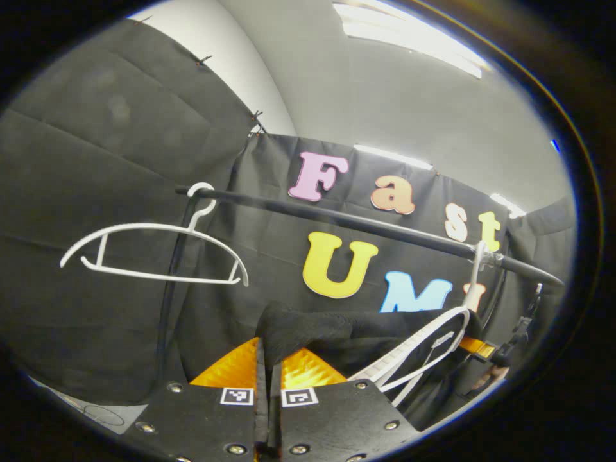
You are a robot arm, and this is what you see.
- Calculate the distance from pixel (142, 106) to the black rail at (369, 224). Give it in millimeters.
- 932 millimetres
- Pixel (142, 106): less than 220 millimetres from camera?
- No
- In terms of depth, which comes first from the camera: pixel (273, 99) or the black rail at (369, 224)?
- The black rail at (369, 224)
